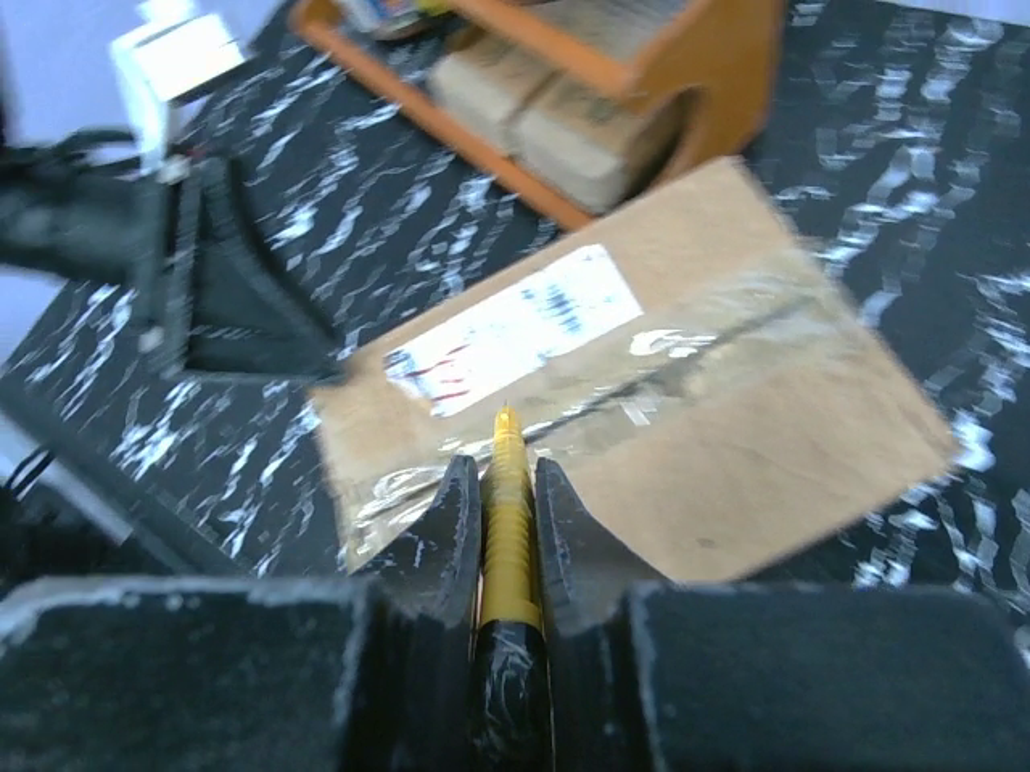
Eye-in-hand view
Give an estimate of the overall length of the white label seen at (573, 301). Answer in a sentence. The overall length of the white label seen at (573, 301) works out to 124 mm.
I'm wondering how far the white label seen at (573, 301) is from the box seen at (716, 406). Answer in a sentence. The white label seen at (573, 301) lies at a distance from the box seen at (716, 406) of about 88 mm.
